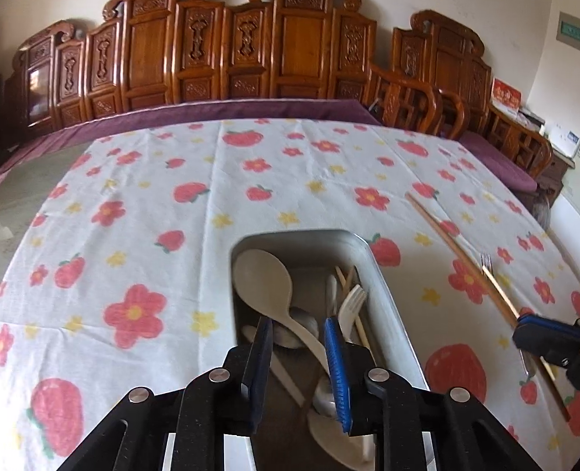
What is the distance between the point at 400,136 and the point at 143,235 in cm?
59.9

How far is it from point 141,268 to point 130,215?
0.103m

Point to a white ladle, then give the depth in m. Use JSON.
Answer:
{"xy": [263, 283], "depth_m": 0.225}

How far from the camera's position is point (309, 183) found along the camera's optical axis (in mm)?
393

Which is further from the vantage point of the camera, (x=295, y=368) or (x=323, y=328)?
(x=323, y=328)

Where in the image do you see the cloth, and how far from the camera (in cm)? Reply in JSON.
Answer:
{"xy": [146, 204], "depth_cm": 33.6}

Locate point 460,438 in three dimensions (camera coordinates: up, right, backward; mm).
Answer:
(-51, 43, -43)

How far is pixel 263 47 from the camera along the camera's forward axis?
0.972 m

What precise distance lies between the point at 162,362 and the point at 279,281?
127mm

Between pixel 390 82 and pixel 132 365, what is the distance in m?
1.160

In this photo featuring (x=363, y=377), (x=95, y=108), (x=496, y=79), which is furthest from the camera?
(x=496, y=79)

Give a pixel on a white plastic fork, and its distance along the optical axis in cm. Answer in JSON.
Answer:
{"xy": [353, 301], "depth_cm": 22.7}

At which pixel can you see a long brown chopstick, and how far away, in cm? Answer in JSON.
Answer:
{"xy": [466, 261], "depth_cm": 30.6}

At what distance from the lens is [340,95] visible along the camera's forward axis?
1.133 meters

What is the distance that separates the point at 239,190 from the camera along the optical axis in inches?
14.49

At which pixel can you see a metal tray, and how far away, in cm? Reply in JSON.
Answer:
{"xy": [392, 309], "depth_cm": 18.8}

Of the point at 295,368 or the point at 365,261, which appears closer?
the point at 295,368

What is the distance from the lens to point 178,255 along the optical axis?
0.906 ft

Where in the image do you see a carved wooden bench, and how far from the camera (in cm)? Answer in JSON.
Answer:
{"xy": [230, 47], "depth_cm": 95.2}

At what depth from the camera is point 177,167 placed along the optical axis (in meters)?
0.409

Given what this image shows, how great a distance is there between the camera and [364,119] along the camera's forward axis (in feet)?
3.169

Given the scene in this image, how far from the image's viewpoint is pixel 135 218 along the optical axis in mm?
315

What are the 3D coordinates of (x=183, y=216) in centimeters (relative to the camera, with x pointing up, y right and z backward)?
(2.6, -13.5, -32.2)
